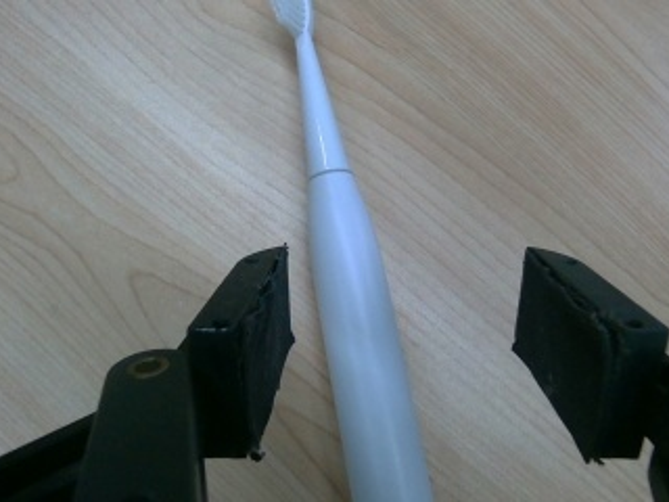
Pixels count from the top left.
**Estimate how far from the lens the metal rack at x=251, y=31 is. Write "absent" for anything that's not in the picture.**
absent

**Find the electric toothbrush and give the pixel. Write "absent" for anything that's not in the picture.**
x=354, y=314

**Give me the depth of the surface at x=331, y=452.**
15.4 centimeters

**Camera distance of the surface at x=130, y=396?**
6.3 centimeters

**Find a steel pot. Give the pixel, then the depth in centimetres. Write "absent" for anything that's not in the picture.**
absent

